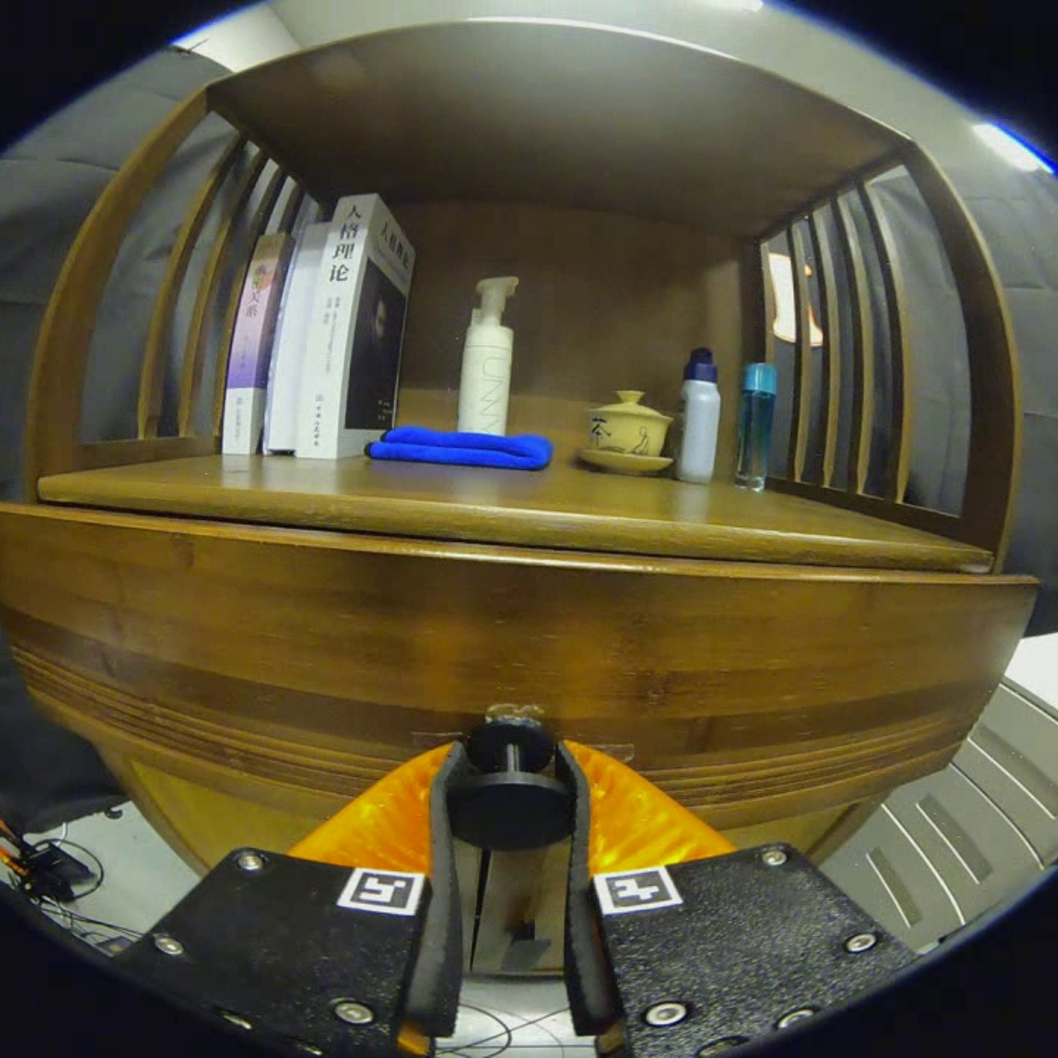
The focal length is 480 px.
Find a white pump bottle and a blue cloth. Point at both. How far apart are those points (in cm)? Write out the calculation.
White pump bottle: at (491, 340), depth ≈ 37.6 cm
Blue cloth: at (419, 445), depth ≈ 36.0 cm
Offset across the image ≈ 12.6 cm
Depth offset = 37.6 − 36.0 = 1.6 cm
Total distance = √(offset across the image² + depth offset²) = √(12.6² + 1.6²) = 12.7 cm
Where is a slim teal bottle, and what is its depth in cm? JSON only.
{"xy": [760, 376], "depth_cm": 38.4}
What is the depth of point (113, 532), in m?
0.138
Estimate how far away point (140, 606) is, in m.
0.145
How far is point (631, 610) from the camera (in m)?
0.144
